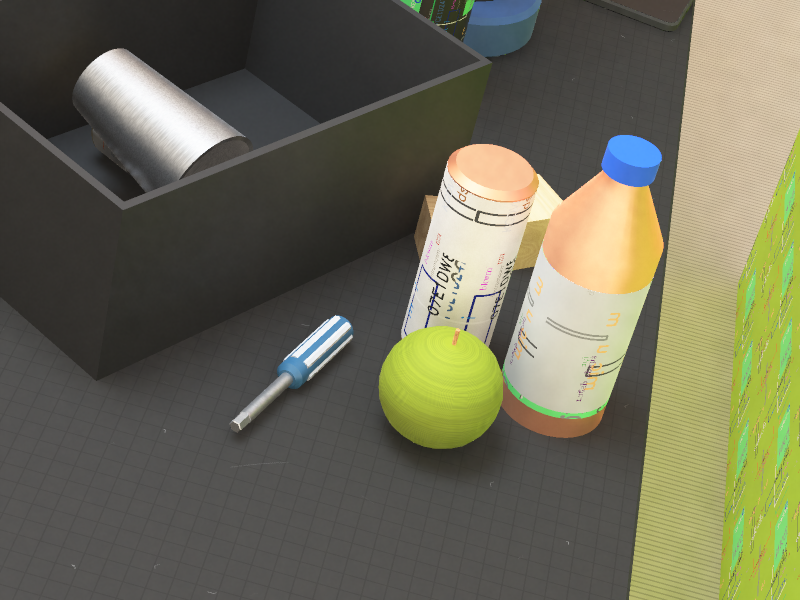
> Give me the range from the camera to point (x=602, y=285). (in mm) Leave out the unit.
1098
> What distance separates the can @ (x=472, y=241) from the camera? (in mm) Leave out the unit.
1129
> How far into the scene is the bottle @ (x=585, y=296), counting from the camera? (in mm) Leave out the unit.
1104
> Guess how far point (x=2, y=514) is from the lens. (in mm) Leave out the unit.
1028
> What's the camera's distance to the cup @ (x=152, y=121)? (in mm) Leave out the unit.
1155
> Guess how far point (x=284, y=31) is from the lens. (in mm) Leave out the unit.
1360
> Which one is more in the foreground, point (x=544, y=137) or the screwdriver @ (x=300, y=365)?
screwdriver @ (x=300, y=365)
> the depth at point (x=382, y=189)? (in mm) Leave out the unit.
1235
